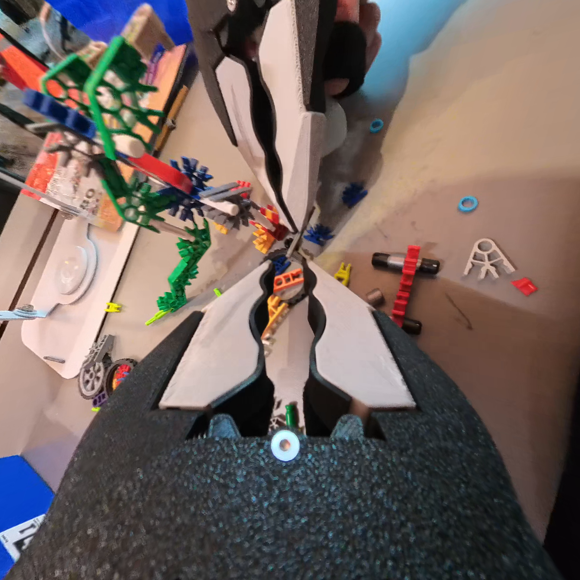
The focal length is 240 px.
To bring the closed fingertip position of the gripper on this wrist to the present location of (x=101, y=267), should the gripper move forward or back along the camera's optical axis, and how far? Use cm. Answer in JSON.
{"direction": "forward", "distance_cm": 13.6}

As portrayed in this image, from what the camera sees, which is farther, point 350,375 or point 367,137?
point 367,137

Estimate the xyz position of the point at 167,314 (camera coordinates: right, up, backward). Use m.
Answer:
(-0.117, -0.023, -0.233)

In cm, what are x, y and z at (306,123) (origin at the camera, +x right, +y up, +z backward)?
(0.8, 8.2, -11.9)

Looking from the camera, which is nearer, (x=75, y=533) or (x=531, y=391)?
(x=75, y=533)

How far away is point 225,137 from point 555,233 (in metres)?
0.275

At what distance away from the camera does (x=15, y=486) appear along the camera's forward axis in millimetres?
235

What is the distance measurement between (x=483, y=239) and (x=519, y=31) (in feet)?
0.483

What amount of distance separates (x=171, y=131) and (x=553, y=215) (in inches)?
14.32

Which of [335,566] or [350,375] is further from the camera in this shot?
[350,375]

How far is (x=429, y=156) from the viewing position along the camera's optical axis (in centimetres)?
16.6

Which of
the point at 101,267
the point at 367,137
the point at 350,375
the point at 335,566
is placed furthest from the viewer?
the point at 101,267

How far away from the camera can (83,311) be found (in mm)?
284

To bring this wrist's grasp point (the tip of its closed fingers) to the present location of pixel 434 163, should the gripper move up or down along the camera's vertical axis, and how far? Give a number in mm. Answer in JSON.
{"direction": "up", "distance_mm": 70}

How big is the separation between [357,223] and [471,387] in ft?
0.396

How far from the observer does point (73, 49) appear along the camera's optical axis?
8.408 feet

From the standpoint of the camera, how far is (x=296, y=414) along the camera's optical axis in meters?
0.165

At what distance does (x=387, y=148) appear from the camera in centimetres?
17.9

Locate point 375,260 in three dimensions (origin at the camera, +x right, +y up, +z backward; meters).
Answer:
(0.055, 0.019, -0.157)

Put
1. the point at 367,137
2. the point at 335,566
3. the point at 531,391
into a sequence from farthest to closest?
1. the point at 367,137
2. the point at 531,391
3. the point at 335,566

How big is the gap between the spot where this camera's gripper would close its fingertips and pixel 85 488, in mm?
124

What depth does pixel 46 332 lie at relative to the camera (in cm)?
30.7

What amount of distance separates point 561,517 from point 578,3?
0.284 meters

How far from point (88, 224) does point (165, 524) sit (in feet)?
1.271

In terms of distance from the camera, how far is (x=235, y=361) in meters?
0.075

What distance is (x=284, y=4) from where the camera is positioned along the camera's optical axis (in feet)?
0.336

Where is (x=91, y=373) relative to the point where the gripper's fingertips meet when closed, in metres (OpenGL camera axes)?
(-0.205, -0.101, -0.100)
